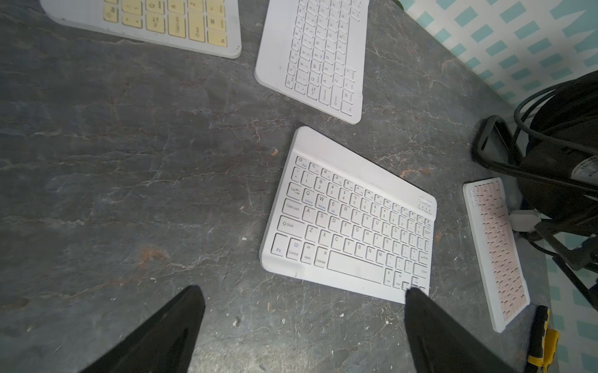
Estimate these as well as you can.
**The white-keyed keypad at pixel column 349, row 225 is how far from the spot at pixel column 334, row 38? Roughly is fine. Write numbers in words.**
twenty-four centimetres

**The spot at pixel column 74, row 306 is how far from the spot at pixel column 272, row 177? Roughly is fine. Write numbers in words.**
seventeen centimetres

**The spot at pixel column 471, row 254 is how far from the spot at pixel column 419, row 299? Roughly is fine. Write numbers in words.**
thirty-nine centimetres

**The spot at pixel column 274, row 60 is how far from the spot at pixel column 131, row 145? Roughly is fine. Write numbers in words.**
seventeen centimetres

**How far is the white-keyed keypad at pixel column 349, row 225 from where the picture was taken? Roughly is fine. Write numbers in words.**
twenty-five centimetres

